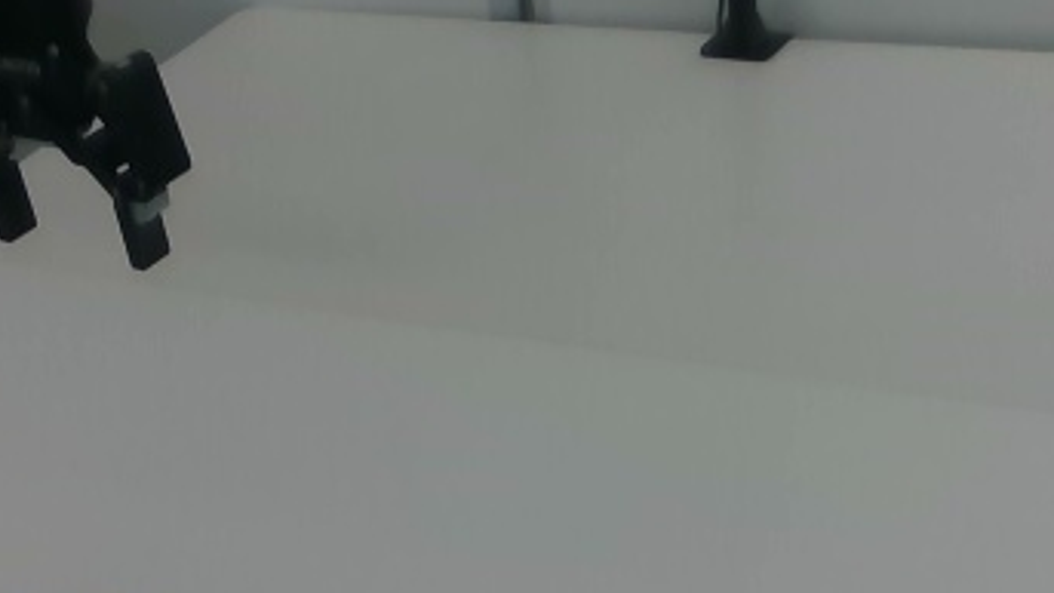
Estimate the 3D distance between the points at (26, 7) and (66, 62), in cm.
3.1
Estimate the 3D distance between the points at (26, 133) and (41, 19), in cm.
7.0
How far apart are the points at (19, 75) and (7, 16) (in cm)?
4.3
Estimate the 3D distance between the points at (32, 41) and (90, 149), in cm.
5.5
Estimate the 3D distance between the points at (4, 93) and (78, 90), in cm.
4.8
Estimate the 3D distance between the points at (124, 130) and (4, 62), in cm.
7.2
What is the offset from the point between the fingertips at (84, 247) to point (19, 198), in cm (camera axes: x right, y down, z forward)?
-3.6, -2.6, 1.7
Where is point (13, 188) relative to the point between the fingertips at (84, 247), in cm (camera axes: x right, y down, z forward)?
-3.8, -3.0, 1.3
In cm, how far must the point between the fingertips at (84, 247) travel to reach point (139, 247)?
5.1
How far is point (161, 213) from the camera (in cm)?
87.5
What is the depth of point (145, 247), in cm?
87.8
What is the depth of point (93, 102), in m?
0.860
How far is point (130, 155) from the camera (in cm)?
83.9
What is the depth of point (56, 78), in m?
0.840
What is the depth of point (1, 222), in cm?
92.6
